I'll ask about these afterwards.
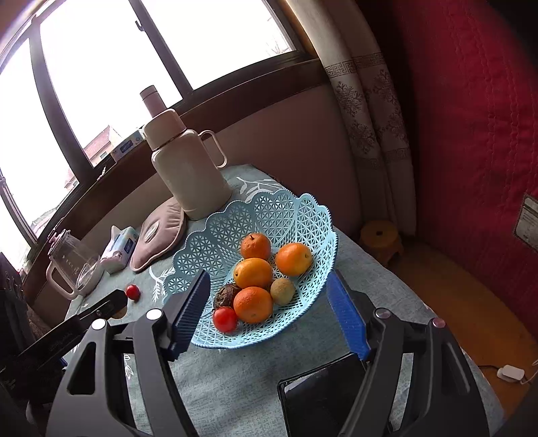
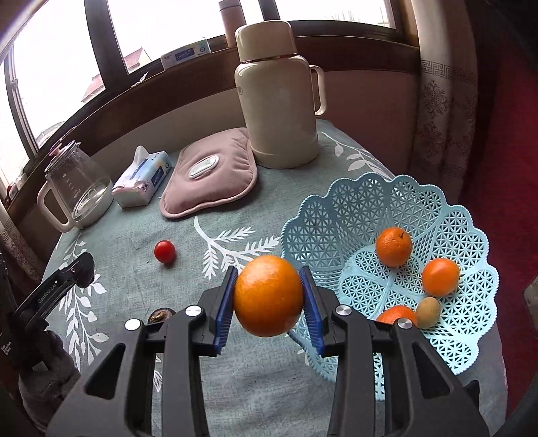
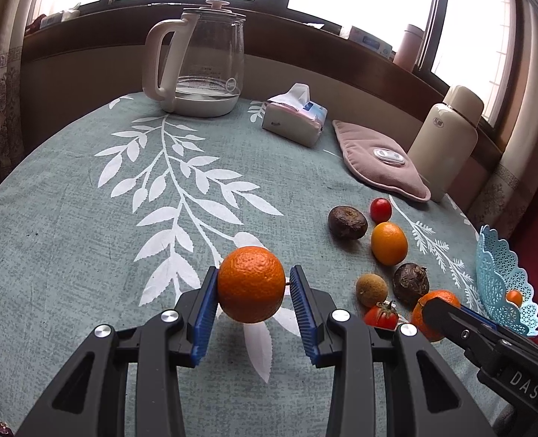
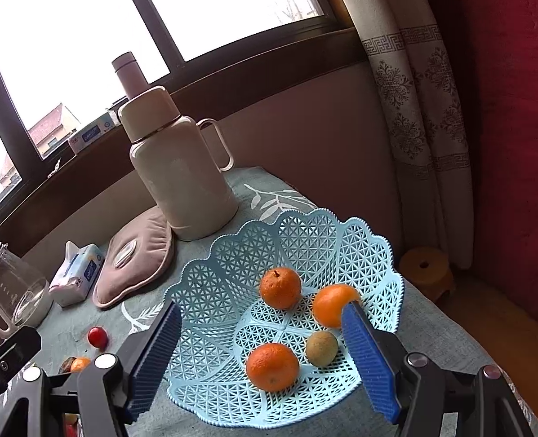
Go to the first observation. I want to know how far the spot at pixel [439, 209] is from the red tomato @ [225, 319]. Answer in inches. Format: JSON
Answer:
{"result_in": 38.5}
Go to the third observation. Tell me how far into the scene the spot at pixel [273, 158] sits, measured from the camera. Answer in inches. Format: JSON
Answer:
{"result_in": 11.0}
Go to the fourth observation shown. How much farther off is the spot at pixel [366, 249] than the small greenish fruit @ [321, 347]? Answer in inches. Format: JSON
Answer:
{"result_in": 1.7}
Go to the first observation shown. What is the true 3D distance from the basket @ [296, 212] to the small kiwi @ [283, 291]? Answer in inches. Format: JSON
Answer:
{"result_in": 4.3}
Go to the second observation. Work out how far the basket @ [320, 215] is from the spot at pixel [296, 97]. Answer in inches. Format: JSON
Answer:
{"result_in": 7.3}
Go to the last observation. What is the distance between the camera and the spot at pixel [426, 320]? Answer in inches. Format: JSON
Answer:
{"result_in": 7.4}
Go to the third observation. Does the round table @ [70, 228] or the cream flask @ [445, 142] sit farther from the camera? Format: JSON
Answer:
{"result": "cream flask"}
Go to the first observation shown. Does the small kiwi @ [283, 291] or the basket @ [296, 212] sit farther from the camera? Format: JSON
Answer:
{"result": "basket"}
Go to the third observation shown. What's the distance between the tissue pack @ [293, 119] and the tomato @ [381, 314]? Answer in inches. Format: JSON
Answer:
{"result_in": 11.9}
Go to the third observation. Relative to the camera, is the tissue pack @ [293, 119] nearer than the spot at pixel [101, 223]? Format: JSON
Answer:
{"result": false}
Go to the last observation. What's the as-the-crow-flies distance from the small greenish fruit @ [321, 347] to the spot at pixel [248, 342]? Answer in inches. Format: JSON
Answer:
{"result_in": 3.2}
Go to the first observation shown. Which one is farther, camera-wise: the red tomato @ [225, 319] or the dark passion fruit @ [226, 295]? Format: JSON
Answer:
{"result": "dark passion fruit"}
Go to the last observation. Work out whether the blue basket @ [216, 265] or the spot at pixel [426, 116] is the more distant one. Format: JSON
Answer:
{"result": "spot at pixel [426, 116]"}
